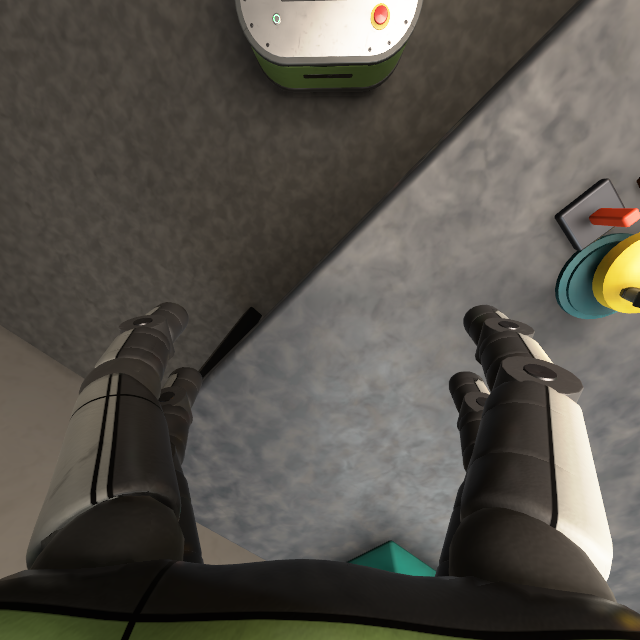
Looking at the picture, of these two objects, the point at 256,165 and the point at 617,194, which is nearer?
the point at 617,194

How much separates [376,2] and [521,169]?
68.0 centimetres

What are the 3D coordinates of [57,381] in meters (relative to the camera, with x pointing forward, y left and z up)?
(1.326, 1.314, -0.308)

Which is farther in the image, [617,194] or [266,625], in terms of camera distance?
[617,194]

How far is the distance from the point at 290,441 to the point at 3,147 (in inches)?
60.22

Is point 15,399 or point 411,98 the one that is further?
point 15,399

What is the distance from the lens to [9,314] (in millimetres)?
1283

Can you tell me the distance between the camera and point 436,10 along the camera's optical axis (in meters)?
0.819

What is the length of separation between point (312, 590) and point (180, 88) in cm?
130.6

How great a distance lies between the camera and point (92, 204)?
3.521 feet

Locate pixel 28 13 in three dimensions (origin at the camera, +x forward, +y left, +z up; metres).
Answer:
(0.851, 0.936, 0.985)

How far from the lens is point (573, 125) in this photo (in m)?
0.292

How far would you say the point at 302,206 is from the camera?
1052mm

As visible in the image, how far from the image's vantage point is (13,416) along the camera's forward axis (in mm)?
1128

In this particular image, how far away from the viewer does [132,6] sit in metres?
0.837

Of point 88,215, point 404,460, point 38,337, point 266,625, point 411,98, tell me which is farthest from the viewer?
point 38,337

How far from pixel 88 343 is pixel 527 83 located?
1780 mm

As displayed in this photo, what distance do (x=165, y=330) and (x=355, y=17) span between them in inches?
36.78

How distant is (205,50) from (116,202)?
0.637 meters

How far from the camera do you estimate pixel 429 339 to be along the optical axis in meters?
0.401

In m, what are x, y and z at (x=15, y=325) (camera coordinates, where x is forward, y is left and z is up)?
(1.306, 1.502, -0.027)

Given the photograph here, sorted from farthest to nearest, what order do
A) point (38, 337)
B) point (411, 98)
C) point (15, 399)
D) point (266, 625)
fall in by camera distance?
point (38, 337), point (15, 399), point (411, 98), point (266, 625)

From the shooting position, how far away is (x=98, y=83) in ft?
3.007
